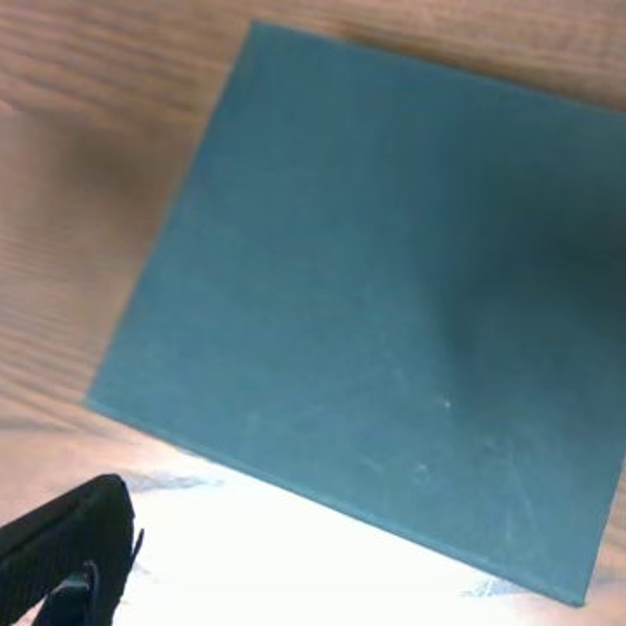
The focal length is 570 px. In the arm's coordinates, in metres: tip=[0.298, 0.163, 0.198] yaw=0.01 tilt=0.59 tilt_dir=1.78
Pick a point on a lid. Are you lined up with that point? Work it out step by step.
Lid: at (402, 296)
Going straight down, the gripper lands at: (440, 449)
Gap right in the image: about -0.014 m
Gap up in the image: about 0.057 m
Image right, in the arm's axes = (cos(yaw), sin(yaw)) = (cos(0.01), sin(0.01)) = (1.000, 0.010)
Image up, in the arm's axes = (-sin(yaw), cos(yaw)) = (-0.010, 1.000)
Move = gap right * image right + gap up * image up = -0.014 * (1.000, 0.010) + 0.057 * (-0.010, 1.000) = (-0.015, 0.057) m
Goal = tip + move = (0.298, 0.163) + (-0.015, 0.057) = (0.283, 0.220) m
Length of the move = sqrt((-0.015)^2 + 0.057^2) = 0.059 m
Lined up (within 0.02 m)? 0.059 >= 0.02, so no
